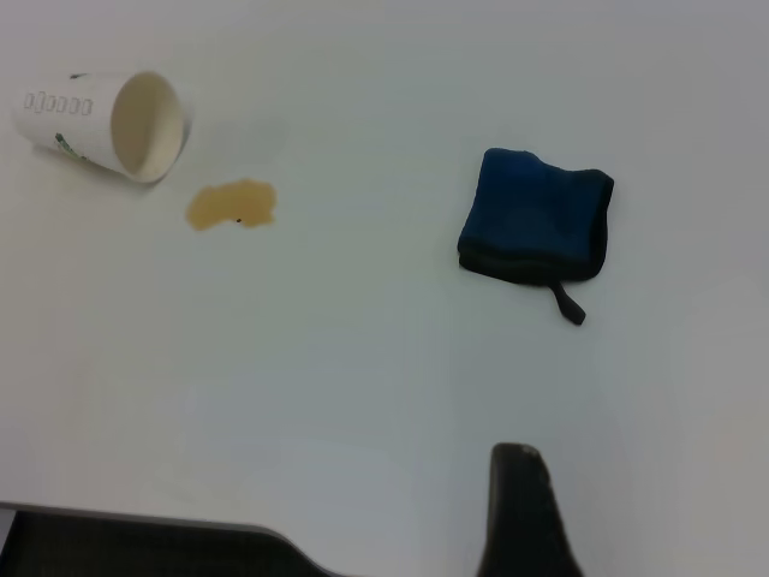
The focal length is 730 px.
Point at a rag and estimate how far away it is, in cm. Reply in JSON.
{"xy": [535, 215], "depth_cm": 55.1}
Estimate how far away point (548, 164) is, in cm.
60.4
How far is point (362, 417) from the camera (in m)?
0.492
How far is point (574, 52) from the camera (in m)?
0.677
